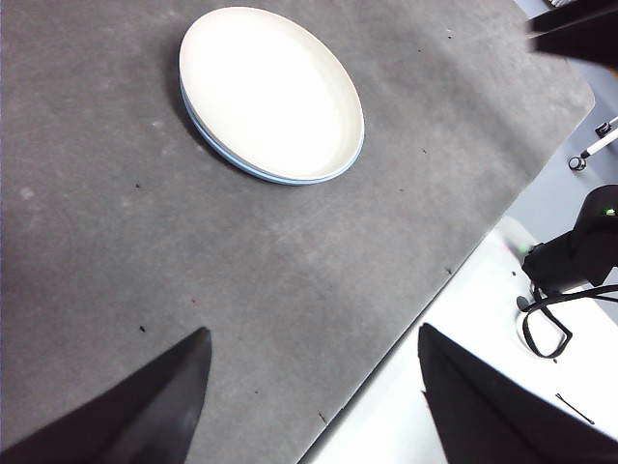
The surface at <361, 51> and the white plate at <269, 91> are 186 millimetres apart.
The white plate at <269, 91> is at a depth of 491 millimetres.
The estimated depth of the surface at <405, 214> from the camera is 508 millimetres.
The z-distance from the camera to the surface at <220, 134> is 427 millimetres.
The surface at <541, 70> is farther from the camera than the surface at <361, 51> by 210 millimetres.
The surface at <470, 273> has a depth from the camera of 514 millimetres.
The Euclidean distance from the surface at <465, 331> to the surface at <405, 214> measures 144 millimetres.
